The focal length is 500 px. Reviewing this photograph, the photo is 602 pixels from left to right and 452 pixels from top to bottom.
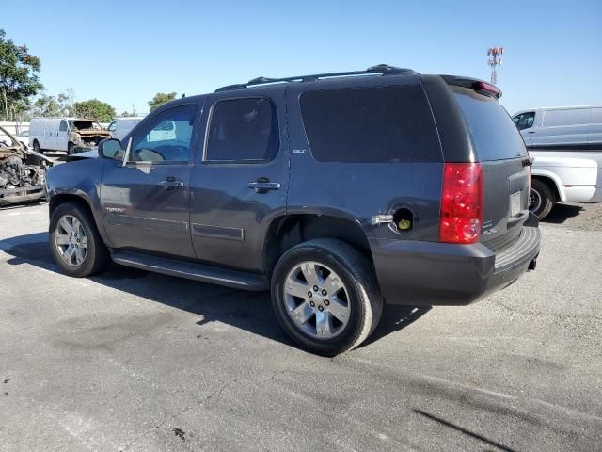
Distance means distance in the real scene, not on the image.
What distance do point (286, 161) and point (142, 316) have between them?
1.90 metres

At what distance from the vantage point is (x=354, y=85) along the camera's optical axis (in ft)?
11.2

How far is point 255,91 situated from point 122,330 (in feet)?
7.16

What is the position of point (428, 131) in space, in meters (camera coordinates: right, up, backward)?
(0.79, 0.58, -3.07)

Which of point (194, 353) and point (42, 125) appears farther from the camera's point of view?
point (42, 125)

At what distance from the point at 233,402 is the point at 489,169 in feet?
6.91

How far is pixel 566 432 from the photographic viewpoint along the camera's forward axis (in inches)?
101

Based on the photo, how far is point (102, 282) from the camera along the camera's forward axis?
5250mm

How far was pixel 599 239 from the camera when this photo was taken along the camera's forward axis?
274 inches

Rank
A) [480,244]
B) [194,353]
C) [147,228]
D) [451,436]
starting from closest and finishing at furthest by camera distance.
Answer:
[451,436] < [480,244] < [194,353] < [147,228]

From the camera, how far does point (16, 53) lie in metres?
33.0

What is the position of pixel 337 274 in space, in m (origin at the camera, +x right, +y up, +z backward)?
(0.24, -0.33, -3.34)

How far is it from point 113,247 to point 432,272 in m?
3.31

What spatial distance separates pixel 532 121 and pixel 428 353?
1247 centimetres

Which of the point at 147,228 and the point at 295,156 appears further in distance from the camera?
the point at 147,228

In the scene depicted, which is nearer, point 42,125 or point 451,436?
point 451,436

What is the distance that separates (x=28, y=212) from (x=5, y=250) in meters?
3.43

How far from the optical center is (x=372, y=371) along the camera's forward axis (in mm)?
3270

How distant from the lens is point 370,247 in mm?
3246

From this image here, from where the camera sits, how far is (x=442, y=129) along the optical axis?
3025mm

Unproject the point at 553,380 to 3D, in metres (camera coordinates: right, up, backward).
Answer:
(1.58, -0.97, -3.10)

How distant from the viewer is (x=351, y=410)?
2818mm

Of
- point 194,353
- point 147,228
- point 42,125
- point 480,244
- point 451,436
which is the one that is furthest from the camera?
point 42,125
